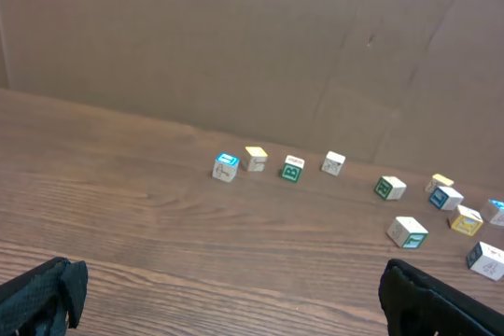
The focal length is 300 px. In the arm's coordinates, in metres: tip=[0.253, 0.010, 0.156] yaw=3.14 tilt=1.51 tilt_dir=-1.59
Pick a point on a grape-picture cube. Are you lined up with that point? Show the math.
Grape-picture cube: pixel (488, 261)
Going straight down, the gripper lands: below the image
Offset right in the image ≈ 0.374 m
Offset up in the image ≈ 0.206 m
Image right, in the arm's axes = (cos(yaw), sin(yaw)) = (cos(3.14), sin(3.14)) = (-1.000, 0.002)
Image up, in the arm's axes = (-sin(yaw), cos(yaw)) = (-0.002, -1.000)
Move = offset right × image right + offset up × image up = 0.374 × (-1.000, 0.002) + 0.206 × (-0.002, -1.000) = (-0.374, -0.205) m
Goal = tip + move = (0.253, 0.010) + (-0.374, -0.205) = (-0.121, -0.195) m
Distance to move = √((-0.374)² + (-0.205)²) = 0.426 m
Lined up (within 0.02 m)? 0.426 ≥ 0.02, so no
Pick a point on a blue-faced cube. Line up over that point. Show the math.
Blue-faced cube: pixel (227, 161)
Going straight down, the gripper lands: below the image
Offset right in the image ≈ 0.037 m
Offset up in the image ≈ 0.334 m
Image right, in the arm's axes = (cos(yaw), sin(yaw)) = (cos(3.14), sin(3.14)) = (-1.000, 0.002)
Image up, in the arm's axes = (-sin(yaw), cos(yaw)) = (-0.002, -1.000)
Move = offset right × image right + offset up × image up = 0.037 × (-1.000, 0.002) + 0.334 × (-0.002, -1.000) = (-0.038, -0.334) m
Goal = tip + move = (0.253, 0.010) + (-0.038, -0.334) = (0.215, -0.324) m
Distance to move = √((-0.038)² + (-0.334)²) = 0.336 m
Lined up already (within 0.02 m)? 0.336 ≥ 0.02, so no
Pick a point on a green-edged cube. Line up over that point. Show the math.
Green-edged cube: pixel (291, 172)
Going straight down, the gripper lands: below the image
Offset right in the image ≈ 0.148 m
Offset up in the image ≈ 0.365 m
Image right, in the arm's axes = (cos(yaw), sin(yaw)) = (cos(3.14), sin(3.14)) = (-1.000, 0.002)
Image up, in the arm's axes = (-sin(yaw), cos(yaw)) = (-0.002, -1.000)
Move = offset right × image right + offset up × image up = 0.148 × (-1.000, 0.002) + 0.365 × (-0.002, -1.000) = (-0.149, -0.365) m
Goal = tip + move = (0.253, 0.010) + (-0.149, -0.365) = (0.104, -0.355) m
Distance to move = √((-0.149)² + (-0.365)²) = 0.394 m
Lined up already (within 0.02 m)? 0.394 ≥ 0.02, so no
